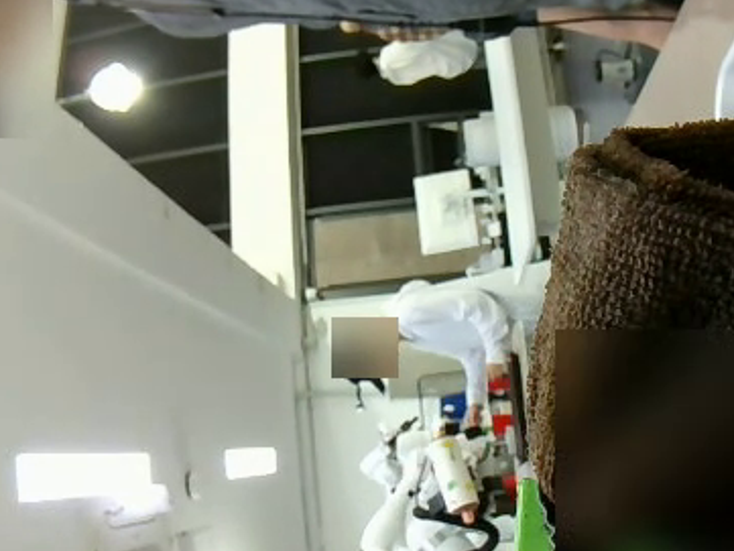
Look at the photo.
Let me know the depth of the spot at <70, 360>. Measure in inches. 105.7 inches
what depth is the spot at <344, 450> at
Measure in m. 5.486 metres
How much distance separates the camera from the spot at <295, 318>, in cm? 583.6 centimetres
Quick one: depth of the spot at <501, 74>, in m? 2.103 metres
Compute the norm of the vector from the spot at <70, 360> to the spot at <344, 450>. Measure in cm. 312.5 centimetres
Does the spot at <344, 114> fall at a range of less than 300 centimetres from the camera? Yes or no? no
